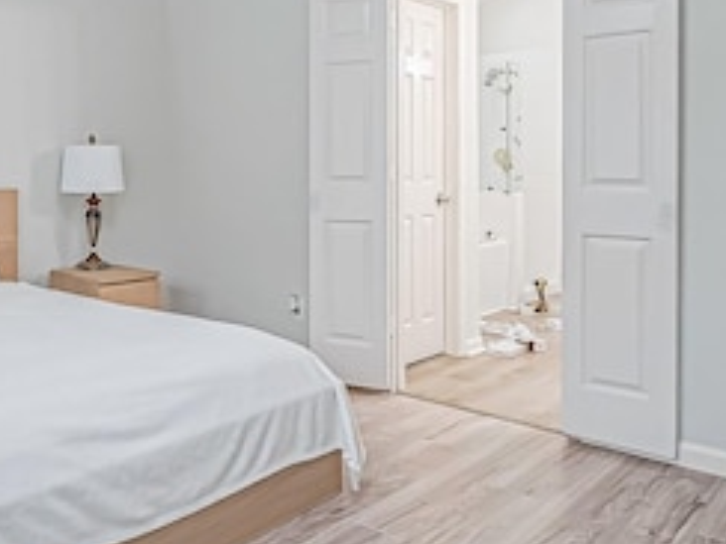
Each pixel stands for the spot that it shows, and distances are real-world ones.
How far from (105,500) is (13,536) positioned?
0.27m

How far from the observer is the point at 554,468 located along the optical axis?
3524mm

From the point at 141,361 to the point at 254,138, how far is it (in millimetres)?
2485

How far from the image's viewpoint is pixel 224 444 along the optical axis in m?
2.48

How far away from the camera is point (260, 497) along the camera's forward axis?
2.67 meters

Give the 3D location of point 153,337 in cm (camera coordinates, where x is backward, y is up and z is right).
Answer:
(-275, -22, -73)

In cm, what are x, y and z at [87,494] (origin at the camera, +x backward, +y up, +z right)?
(-206, -57, -71)

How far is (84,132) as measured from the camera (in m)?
4.61

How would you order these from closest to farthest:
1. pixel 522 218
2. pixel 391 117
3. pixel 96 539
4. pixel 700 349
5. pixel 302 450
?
1. pixel 96 539
2. pixel 302 450
3. pixel 700 349
4. pixel 391 117
5. pixel 522 218

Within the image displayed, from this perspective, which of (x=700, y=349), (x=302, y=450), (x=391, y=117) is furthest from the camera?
(x=391, y=117)

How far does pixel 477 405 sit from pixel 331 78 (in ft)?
5.92

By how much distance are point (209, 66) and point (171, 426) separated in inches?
121

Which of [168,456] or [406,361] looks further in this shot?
[406,361]

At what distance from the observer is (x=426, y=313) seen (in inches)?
197

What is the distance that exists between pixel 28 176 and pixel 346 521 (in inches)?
106

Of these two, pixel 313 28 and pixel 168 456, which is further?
pixel 313 28

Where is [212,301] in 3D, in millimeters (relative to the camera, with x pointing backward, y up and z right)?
(-5041, -176, -964)

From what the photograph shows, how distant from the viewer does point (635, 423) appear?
3656 mm

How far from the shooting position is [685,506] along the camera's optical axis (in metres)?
3.23

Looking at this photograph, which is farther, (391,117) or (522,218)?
(522,218)

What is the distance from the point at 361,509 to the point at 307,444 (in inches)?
13.0

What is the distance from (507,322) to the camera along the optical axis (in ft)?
20.7

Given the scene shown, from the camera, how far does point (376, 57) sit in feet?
13.6
